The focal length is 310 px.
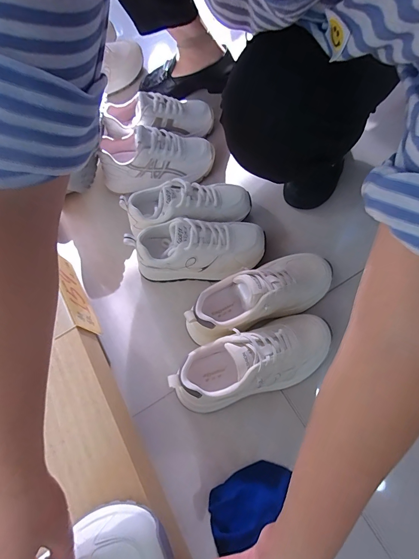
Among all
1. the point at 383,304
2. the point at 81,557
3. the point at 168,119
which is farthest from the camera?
the point at 168,119

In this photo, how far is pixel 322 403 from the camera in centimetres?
27.3

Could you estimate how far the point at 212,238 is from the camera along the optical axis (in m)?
0.524

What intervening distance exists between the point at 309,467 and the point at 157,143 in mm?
551

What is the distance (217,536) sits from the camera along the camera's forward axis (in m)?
0.416

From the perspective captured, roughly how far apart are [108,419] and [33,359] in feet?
0.656

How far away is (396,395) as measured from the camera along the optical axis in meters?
0.230

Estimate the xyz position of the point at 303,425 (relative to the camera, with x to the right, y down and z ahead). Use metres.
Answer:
(0.140, 0.218, 0.468)

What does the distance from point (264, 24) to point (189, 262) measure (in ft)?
1.091

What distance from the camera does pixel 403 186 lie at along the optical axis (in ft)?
0.626

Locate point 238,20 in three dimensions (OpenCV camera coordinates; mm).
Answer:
(27, -238, 288)

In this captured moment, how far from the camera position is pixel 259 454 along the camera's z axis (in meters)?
0.463

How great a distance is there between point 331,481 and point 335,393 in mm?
69

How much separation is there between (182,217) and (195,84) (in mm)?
379

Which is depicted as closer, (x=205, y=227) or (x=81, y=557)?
(x=81, y=557)

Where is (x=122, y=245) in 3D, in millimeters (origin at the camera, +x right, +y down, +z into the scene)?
(-184, -72, 661)

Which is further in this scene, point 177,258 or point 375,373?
point 177,258

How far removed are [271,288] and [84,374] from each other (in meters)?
0.292

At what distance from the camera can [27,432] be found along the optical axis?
0.253 metres

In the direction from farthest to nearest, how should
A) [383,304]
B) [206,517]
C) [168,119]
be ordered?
1. [168,119]
2. [206,517]
3. [383,304]

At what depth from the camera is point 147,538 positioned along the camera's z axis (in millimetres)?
325

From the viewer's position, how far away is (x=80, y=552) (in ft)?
1.038

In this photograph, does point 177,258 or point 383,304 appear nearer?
point 383,304
